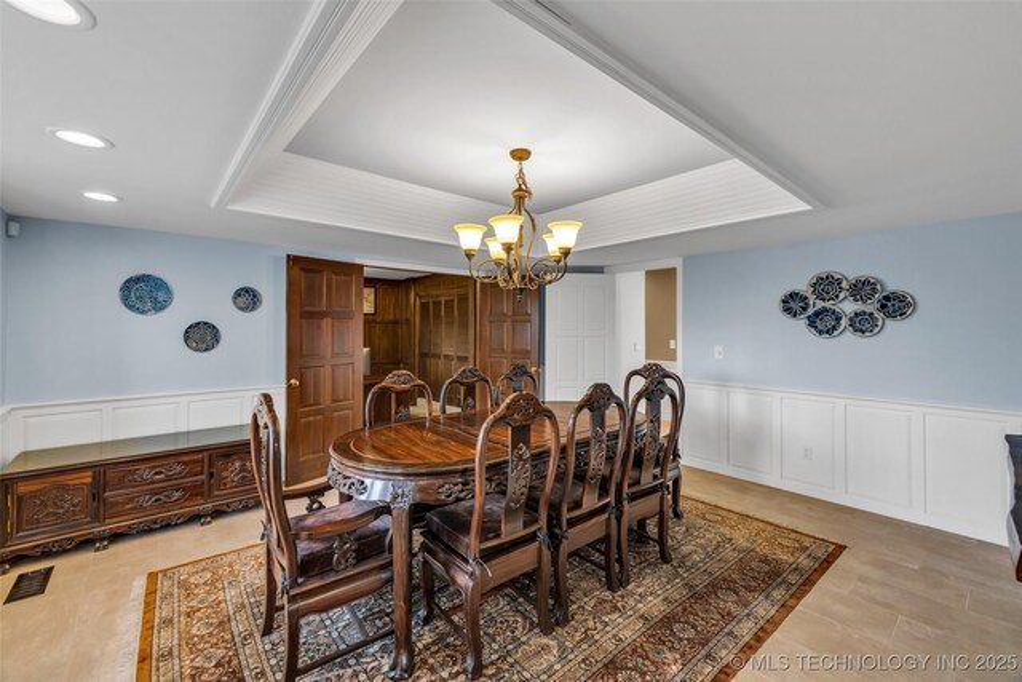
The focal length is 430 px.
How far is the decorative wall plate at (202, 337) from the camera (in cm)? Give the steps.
Endpoints: (182, 337), (221, 337)
Real size ≈ 32.9 cm
Size in the image = 221 − 182 = 39 px
Depth = focal length × real size / size in the image = 430 × 32.9 / 39 = 362.7 cm
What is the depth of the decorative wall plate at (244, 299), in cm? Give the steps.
Endpoints: (230, 299), (262, 299)
Real size ≈ 28.3 cm
Size in the image = 262 − 230 = 32 px
Depth = focal length × real size / size in the image = 430 × 28.3 / 32 = 380.3 cm
